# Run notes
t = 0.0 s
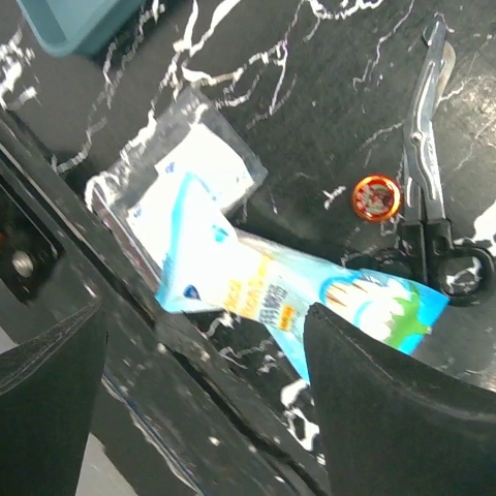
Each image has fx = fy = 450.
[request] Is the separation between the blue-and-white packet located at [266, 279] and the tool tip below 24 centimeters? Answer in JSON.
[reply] {"answer": true}
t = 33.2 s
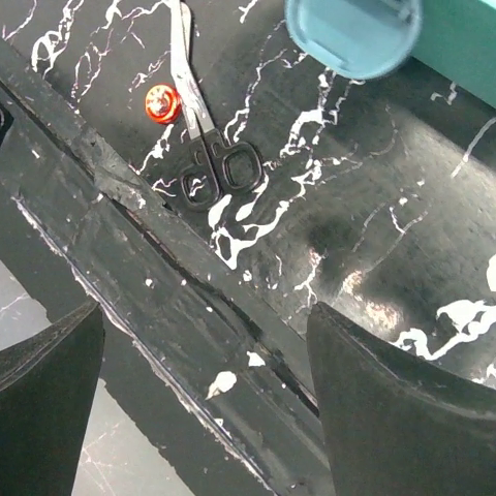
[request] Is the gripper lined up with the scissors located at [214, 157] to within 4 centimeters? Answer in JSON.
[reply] {"answer": false}
